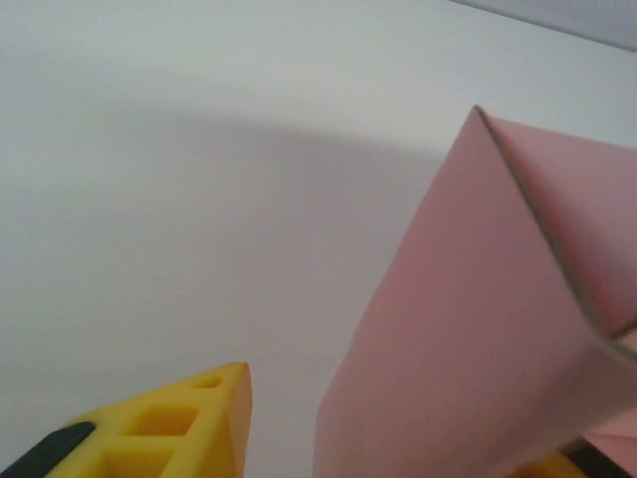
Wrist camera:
- farther object (point [352, 123] | point [216, 138]): Point [352, 123]
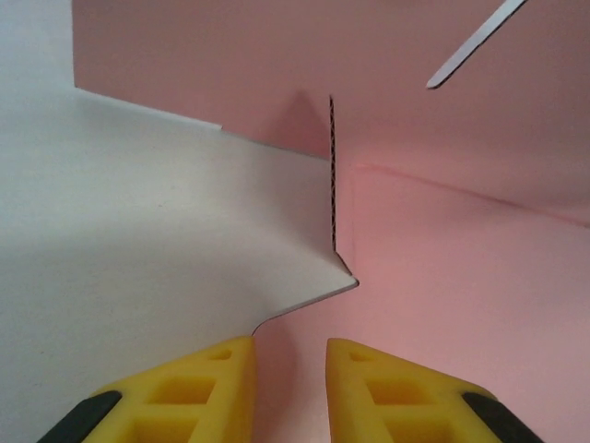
- farther object (point [312, 148] | point [487, 196]): Point [487, 196]
